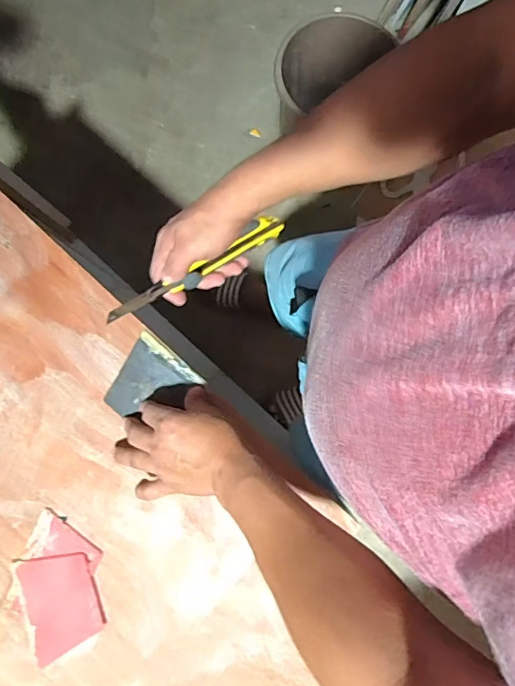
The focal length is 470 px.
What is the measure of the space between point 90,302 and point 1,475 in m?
0.227

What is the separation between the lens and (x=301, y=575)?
345 mm

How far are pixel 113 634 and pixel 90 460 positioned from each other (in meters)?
0.190

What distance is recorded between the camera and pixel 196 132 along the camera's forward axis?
1.389 meters

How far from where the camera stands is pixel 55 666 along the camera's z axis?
54.2 cm

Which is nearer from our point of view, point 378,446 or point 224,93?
point 378,446

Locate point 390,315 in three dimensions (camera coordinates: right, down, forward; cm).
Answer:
(7.5, -1.6, 26.4)

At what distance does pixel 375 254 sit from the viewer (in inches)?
11.88

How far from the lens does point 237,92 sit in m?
1.429

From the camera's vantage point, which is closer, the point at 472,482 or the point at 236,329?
the point at 472,482

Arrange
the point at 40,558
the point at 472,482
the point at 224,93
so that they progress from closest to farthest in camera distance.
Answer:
the point at 472,482 → the point at 40,558 → the point at 224,93

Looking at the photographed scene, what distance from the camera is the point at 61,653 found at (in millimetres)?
539

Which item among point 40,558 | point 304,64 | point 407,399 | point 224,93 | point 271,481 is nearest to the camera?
point 407,399

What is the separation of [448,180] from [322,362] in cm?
15.3

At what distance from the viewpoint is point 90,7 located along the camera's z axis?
1.435 m

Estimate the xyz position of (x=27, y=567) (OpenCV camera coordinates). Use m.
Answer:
(-0.260, 0.252, 0.543)

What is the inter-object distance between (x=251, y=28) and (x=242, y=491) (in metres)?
1.558

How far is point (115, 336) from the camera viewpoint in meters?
0.564

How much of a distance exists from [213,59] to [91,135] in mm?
471

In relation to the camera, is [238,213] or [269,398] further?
[269,398]

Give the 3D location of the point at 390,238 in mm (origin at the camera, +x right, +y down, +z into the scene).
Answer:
(85, -68, 299)

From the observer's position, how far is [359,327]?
281 mm

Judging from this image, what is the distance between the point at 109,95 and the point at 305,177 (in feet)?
4.190
